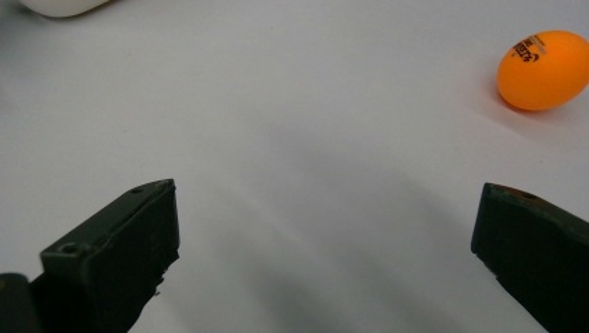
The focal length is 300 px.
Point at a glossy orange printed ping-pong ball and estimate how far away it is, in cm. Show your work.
Position in the image: (542, 72)
Opposite edges: (542, 32), (542, 110)
Size in pixels = 110 - 32 = 78 px
Physical size: about 3.9 cm
Depth = focal length * physical size / size in pixels = 300 * 3.9 / 78 = 15.0 cm
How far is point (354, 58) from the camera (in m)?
0.200
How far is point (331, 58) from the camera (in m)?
0.202
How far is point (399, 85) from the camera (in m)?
0.185
